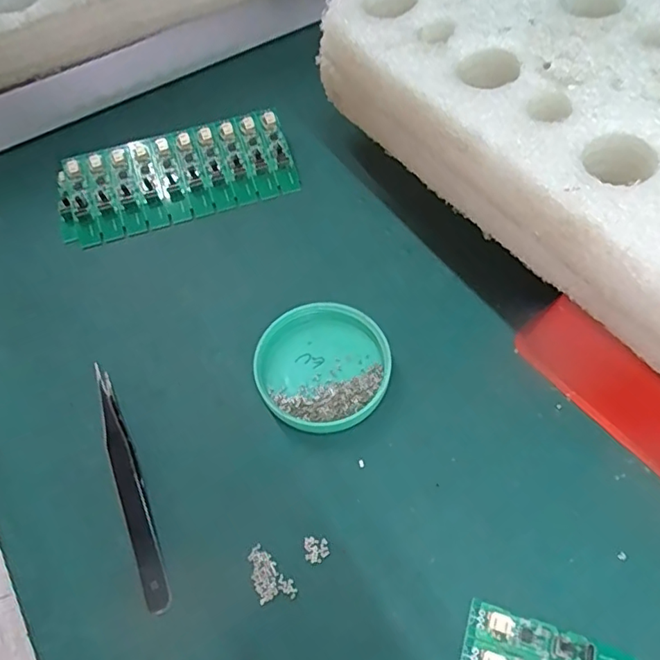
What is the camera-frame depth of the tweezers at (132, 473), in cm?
24.9
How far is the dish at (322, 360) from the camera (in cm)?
27.4
